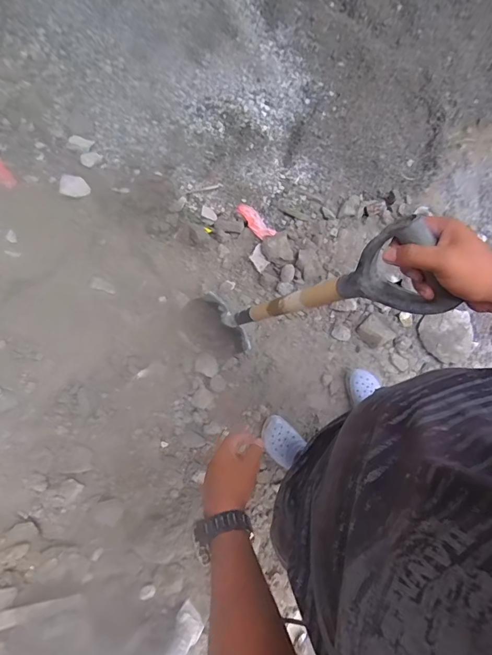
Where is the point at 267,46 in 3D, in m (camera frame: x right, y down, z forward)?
(0.079, -1.050, 1.465)

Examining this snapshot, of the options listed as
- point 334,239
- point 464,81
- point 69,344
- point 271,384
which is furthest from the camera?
point 464,81

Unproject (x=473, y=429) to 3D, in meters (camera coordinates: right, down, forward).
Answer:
(0.161, 0.073, 0.279)

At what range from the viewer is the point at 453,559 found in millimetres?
186

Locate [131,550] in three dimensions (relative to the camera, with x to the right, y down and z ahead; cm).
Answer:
(-30.8, 60.1, 105.7)

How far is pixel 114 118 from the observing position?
4.203 feet

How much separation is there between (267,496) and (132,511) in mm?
431

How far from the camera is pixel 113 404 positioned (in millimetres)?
1179

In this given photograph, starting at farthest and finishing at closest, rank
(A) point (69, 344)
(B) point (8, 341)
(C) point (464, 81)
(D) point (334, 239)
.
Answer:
(C) point (464, 81), (D) point (334, 239), (A) point (69, 344), (B) point (8, 341)

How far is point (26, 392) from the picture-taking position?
1.041 m

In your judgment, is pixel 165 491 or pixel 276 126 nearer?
pixel 165 491

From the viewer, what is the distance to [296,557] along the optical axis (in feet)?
1.399

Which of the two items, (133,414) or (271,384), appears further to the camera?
(271,384)

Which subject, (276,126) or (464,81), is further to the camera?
(464,81)

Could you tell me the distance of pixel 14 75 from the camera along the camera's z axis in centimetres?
127.3

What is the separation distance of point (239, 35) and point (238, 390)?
128.2cm

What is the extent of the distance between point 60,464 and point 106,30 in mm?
1379

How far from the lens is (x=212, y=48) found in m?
1.396

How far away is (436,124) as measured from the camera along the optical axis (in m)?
1.663

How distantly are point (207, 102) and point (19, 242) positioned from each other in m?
0.827

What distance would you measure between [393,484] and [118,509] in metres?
1.006

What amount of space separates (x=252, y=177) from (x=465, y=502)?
4.592 feet

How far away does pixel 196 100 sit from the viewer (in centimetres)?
140.1
